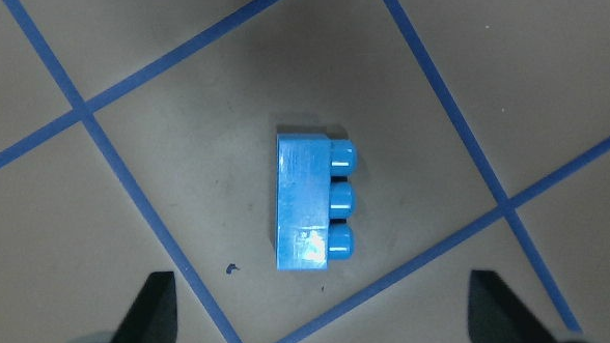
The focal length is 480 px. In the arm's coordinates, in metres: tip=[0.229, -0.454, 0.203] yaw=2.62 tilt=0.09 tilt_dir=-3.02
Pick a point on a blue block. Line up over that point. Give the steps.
Blue block: at (309, 201)
Where the gripper would land: (290, 173)
Error right in the image ≈ 0.013 m
Error up in the image ≈ -0.020 m
Image right, in the arm's axes = (cos(yaw), sin(yaw)) = (cos(2.62), sin(2.62)) = (-0.867, 0.498)
Image up, in the arm's axes = (-sin(yaw), cos(yaw)) = (-0.498, -0.867)
Move = error right * image right + error up * image up = 0.013 * (-0.867, 0.498) + (-0.020) * (-0.498, -0.867) = (-0.001, 0.024) m
Target = tip + move = (0.229, -0.454) + (-0.001, 0.024) = (0.228, -0.430) m
Distance to move = sqrt((-0.001)^2 + 0.024^2) = 0.024 m
Already lined up (within 0.02 m)? 0.024 >= 0.02, so no
